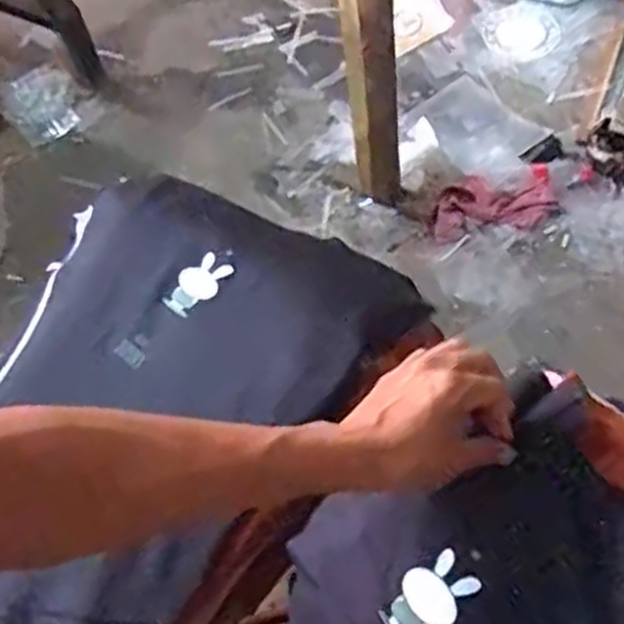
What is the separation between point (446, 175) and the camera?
1807 millimetres

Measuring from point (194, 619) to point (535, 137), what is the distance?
1.546 meters

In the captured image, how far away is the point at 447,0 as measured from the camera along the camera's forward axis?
2.158 metres

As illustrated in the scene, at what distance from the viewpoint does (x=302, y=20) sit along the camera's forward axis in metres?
2.185

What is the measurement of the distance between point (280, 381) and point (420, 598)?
0.235 metres

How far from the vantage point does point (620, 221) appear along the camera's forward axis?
1738 millimetres

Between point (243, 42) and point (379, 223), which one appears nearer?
point (379, 223)

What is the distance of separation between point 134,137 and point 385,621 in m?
1.703

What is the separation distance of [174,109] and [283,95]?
0.959 feet

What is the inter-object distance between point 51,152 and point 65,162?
0.150 feet

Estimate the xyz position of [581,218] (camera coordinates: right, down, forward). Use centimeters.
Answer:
(60.5, -20.9, 174.0)

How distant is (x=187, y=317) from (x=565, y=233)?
3.954ft

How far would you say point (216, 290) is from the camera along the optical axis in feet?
2.500

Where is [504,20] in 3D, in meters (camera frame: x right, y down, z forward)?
(0.527, -0.802, 2.111)

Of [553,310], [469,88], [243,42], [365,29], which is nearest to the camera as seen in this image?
[365,29]

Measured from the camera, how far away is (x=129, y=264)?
31.00 inches

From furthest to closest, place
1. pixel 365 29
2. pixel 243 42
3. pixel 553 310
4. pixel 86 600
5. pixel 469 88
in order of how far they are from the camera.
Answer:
1. pixel 243 42
2. pixel 469 88
3. pixel 553 310
4. pixel 365 29
5. pixel 86 600

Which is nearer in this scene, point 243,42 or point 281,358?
point 281,358

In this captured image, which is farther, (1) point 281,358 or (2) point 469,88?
(2) point 469,88

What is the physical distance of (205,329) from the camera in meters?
0.750

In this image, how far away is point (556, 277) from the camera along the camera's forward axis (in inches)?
66.47

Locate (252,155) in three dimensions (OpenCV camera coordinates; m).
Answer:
(-0.160, -0.419, 2.052)

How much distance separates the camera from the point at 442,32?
2202 mm
